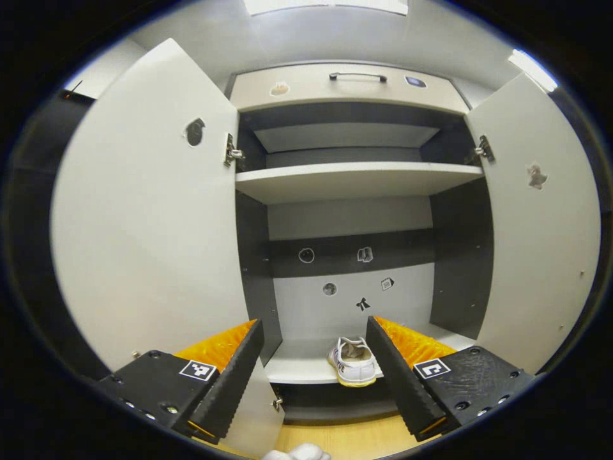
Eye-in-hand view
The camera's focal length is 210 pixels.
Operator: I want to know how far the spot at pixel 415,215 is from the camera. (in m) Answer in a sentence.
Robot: Along the camera's viewing axis, the spot at pixel 415,215 is 0.530 m out.
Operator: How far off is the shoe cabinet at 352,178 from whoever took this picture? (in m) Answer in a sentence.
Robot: The shoe cabinet at 352,178 lies at roughly 0.334 m from the camera.
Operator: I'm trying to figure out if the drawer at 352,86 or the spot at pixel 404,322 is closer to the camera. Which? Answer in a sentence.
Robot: Checking the drawer at 352,86 against the spot at pixel 404,322, the one with less depth is the drawer at 352,86.
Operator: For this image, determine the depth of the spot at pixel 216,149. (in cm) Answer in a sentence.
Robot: From where the picture was taken, the spot at pixel 216,149 is about 24.8 cm away.
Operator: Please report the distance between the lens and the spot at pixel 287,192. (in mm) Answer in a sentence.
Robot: The spot at pixel 287,192 lies at roughly 413 mm from the camera.
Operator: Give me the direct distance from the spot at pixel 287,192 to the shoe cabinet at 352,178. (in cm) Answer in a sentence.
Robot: The vector from the spot at pixel 287,192 to the shoe cabinet at 352,178 has a length of 14.3 cm.
